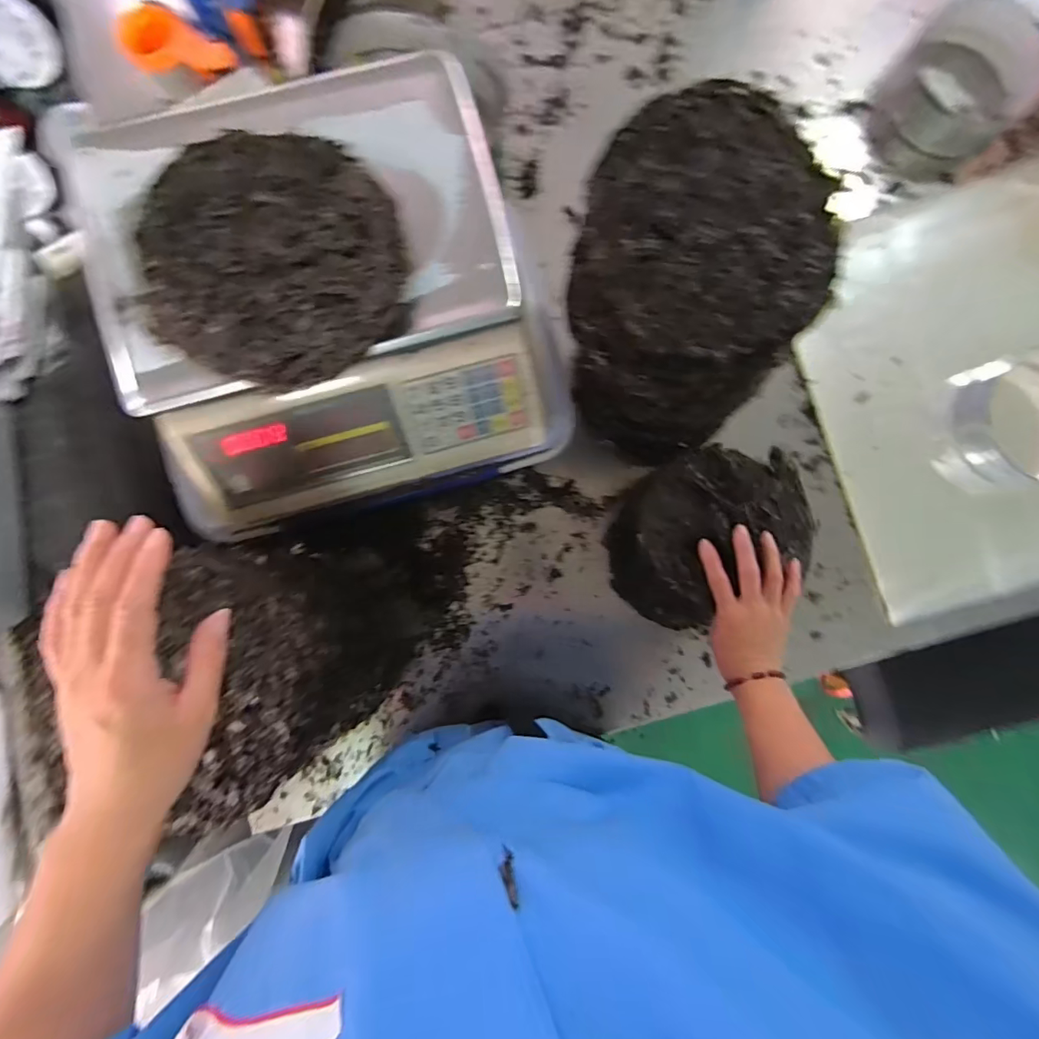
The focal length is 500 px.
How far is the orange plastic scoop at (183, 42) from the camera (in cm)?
64.2
